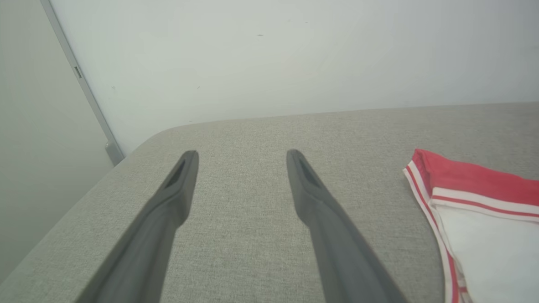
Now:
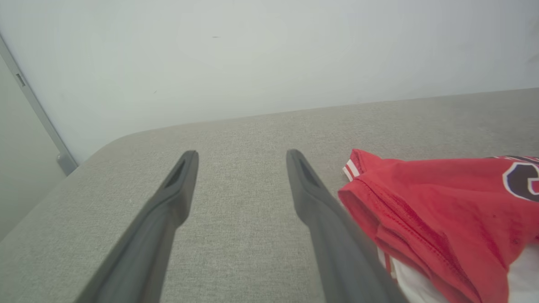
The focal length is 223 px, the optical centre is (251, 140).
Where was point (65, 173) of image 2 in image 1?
[113, 163]
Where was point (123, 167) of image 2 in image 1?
[172, 157]
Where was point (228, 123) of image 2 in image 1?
[271, 121]
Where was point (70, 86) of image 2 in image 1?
[122, 80]
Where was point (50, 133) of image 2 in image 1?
[101, 122]
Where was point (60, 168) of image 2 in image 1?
[108, 156]
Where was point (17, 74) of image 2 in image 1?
[76, 67]
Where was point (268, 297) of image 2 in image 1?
[324, 294]
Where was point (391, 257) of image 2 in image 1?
[459, 267]
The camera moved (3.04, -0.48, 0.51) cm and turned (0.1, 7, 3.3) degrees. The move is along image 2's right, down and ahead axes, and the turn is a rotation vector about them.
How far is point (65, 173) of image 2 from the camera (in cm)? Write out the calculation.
Same point in image 1: (113, 163)
Lens distortion: too large to triangulate
Depth by eye ≈ 78.5 cm
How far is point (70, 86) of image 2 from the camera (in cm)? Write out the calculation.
Same point in image 1: (122, 80)
Lens distortion: small
With the camera's turn undone = (122, 80) rotated by (-0.1, -7, -3.3) degrees = (79, 84)
Parallax in x = 79 - 70 = 9 px, too small to triangulate
Depth by eye ≈ 67.2 cm
